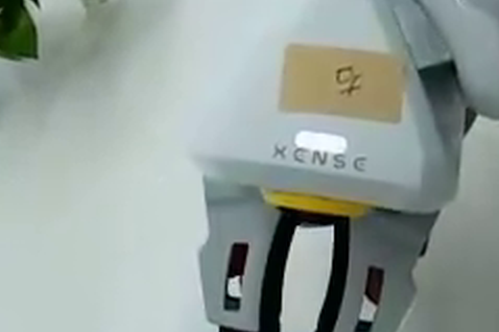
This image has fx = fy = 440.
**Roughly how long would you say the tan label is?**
26 mm.

